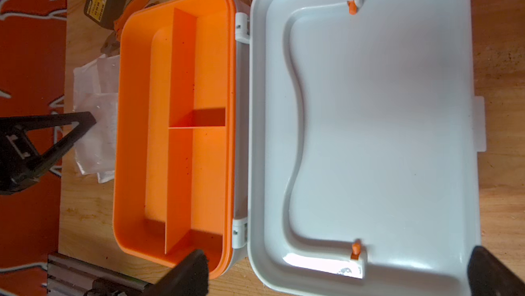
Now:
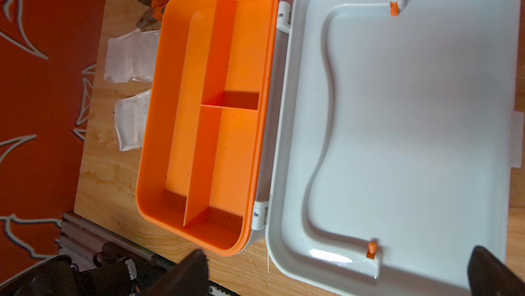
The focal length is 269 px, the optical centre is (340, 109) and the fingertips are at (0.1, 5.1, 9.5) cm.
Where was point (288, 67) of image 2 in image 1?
[252, 78]
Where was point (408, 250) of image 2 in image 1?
[390, 246]
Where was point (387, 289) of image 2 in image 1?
[375, 288]
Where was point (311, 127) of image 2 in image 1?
[283, 135]
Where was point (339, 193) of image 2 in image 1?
[318, 198]
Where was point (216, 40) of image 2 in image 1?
[178, 59]
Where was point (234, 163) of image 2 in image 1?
[210, 182]
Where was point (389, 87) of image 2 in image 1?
[356, 86]
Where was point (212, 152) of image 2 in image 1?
[187, 174]
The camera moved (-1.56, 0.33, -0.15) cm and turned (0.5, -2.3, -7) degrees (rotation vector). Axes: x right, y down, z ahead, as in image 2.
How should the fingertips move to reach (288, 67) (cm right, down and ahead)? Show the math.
Same point in image 1: (252, 78)
Lens distortion: small
With the camera's turn undone = (252, 78) rotated by (-0.5, 2.3, 7) degrees = (268, 71)
Parallax in x = 268 - 288 = -20 px
Pixels from centre = 268 - 340 = -72 px
Depth = (focal length * move right - pixels from centre * move ahead) / parallax = (269 * (-1.56) - (-72) * (-0.15)) / (-20) = (-419.64 - 10.8) / (-20) = -430.44 / (-20) = 21.5 cm
Right of the camera ≈ -4.2 cm
Down from the camera ≈ -3.2 cm
From the fingertips = (right, down, depth) - fingertips = (-4.2, -3.2, 21.5) - (0.1, 5.1, 9.5) = (-4.3, -8.3, 12.0) cm
Is that point where the fingertips would close? no
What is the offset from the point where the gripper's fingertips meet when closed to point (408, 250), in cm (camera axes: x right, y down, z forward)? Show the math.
Same point in image 1: (390, 246)
Lens distortion: small, but non-square pixels can throw off triangulation
Depth ≈ 18.8 cm
Right of the camera ≈ 4.8 cm
Down from the camera ≈ 9.1 cm
From the fingertips = (right, down, depth) - fingertips = (4.8, 9.1, 18.8) - (0.1, 5.1, 9.5) = (4.7, 4.0, 9.3) cm
Is that point where the fingertips would close? no
